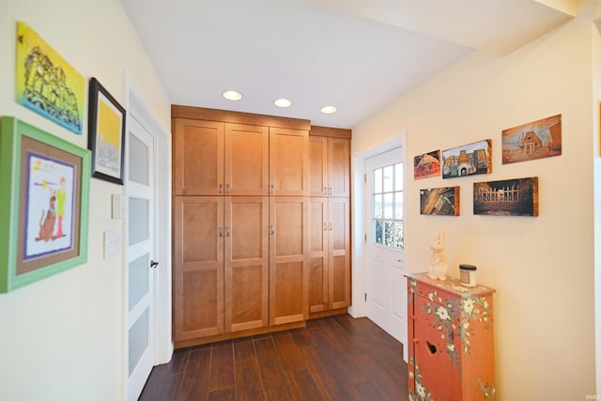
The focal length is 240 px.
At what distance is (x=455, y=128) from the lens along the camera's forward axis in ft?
5.63

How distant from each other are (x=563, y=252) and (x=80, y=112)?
7.06ft

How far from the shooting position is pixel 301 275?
9.11 feet

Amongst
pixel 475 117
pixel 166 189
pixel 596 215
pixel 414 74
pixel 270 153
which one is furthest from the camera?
pixel 270 153

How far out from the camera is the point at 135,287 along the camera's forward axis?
1762mm

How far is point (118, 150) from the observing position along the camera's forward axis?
3.82 feet

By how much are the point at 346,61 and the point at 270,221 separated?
5.51ft

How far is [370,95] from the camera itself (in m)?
2.21

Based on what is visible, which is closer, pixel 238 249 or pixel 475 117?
pixel 475 117

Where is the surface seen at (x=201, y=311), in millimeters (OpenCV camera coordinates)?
(-1001, 1120, 2426)

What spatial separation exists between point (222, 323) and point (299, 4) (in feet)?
8.88

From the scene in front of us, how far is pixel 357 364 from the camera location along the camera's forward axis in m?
2.12

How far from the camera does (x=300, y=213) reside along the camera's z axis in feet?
9.13

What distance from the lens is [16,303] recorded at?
60cm

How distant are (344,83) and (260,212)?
1.51m

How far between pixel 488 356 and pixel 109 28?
8.51 ft

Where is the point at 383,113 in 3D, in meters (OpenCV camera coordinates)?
(0.87, -0.91, 2.51)

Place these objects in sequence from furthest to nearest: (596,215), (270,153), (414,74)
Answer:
(270,153)
(414,74)
(596,215)

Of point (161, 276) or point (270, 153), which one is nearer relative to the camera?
point (161, 276)

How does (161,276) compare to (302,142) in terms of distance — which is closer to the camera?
(161,276)

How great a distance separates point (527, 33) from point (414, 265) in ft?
5.40

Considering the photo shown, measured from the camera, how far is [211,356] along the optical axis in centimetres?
226

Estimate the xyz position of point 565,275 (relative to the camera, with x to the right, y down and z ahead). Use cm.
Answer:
(127, 36, 115)
